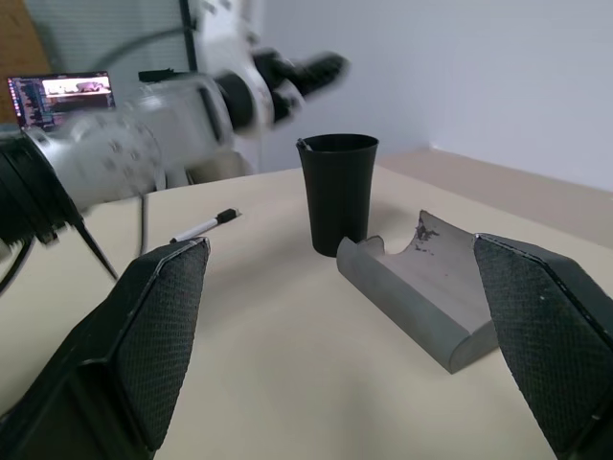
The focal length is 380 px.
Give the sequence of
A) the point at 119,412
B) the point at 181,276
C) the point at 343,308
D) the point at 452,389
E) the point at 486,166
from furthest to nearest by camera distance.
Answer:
1. the point at 486,166
2. the point at 343,308
3. the point at 452,389
4. the point at 181,276
5. the point at 119,412

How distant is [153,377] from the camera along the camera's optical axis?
0.220 ft

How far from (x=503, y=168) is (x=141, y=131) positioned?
0.62m

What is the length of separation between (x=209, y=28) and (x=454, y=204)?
0.38 metres

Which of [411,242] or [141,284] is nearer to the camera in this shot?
[141,284]

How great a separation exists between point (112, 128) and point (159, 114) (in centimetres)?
3.0

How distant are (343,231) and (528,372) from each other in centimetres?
31.2

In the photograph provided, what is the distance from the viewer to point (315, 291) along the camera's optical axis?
34.1 cm

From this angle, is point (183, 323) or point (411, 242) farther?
point (411, 242)

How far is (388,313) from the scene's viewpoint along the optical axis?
0.30m

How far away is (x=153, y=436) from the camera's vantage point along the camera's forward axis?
66 mm

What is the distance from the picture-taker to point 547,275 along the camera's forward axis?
0.231ft

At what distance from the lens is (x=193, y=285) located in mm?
88

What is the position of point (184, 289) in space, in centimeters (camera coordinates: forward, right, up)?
(8.2, -2.6, -1.3)

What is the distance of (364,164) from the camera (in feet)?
1.19

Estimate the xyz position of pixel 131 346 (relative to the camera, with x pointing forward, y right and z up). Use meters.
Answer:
(0.060, -0.027, -0.019)

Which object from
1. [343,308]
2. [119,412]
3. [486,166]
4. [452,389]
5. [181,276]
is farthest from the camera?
[486,166]

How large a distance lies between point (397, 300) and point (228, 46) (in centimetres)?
22.5

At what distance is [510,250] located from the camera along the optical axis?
83mm

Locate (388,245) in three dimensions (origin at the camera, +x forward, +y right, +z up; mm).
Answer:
(408, 92, -18)

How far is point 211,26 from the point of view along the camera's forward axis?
10.67 inches

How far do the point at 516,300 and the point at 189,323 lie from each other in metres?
0.07

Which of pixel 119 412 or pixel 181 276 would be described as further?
pixel 181 276
